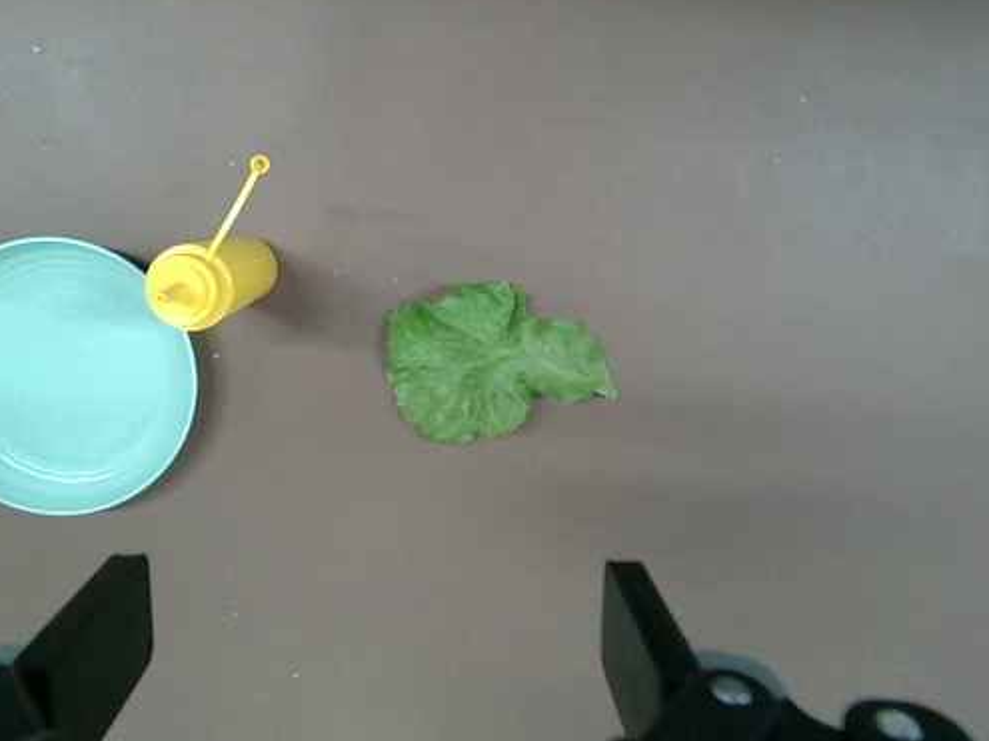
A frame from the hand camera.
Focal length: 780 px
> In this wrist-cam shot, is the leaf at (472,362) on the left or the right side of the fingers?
right
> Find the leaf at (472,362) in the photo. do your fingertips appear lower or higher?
lower
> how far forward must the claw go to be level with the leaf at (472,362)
0.394 metres
